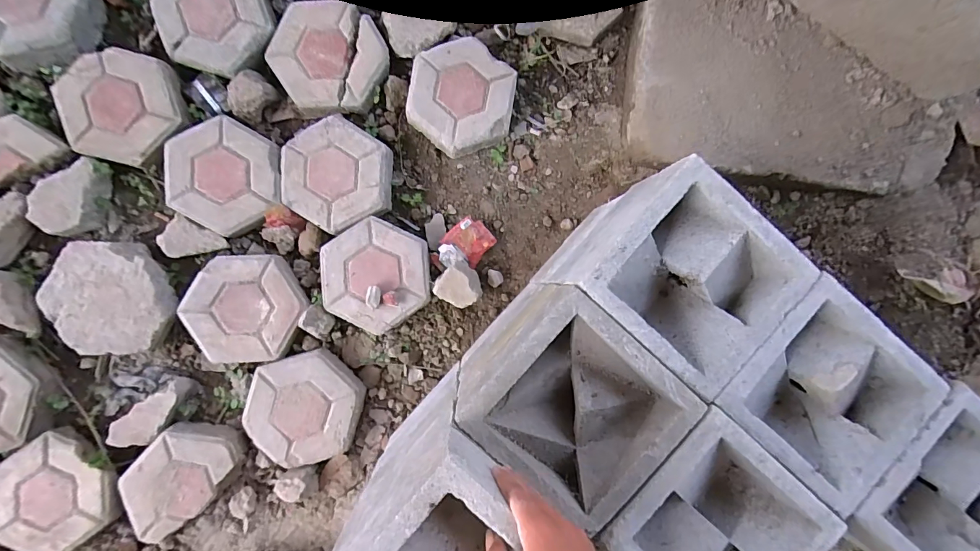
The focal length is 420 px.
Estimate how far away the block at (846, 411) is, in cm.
50.4
